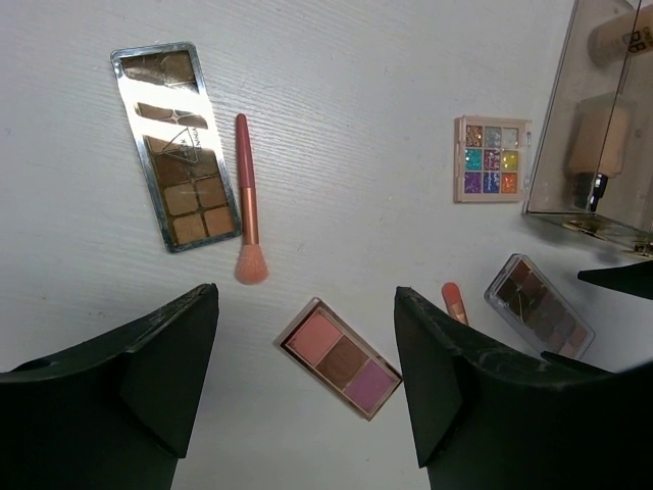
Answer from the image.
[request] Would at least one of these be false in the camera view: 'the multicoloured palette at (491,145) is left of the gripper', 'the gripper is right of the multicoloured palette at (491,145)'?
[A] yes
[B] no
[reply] [A] yes
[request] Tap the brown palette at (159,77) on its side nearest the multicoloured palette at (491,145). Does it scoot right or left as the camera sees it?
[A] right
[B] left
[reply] [B] left
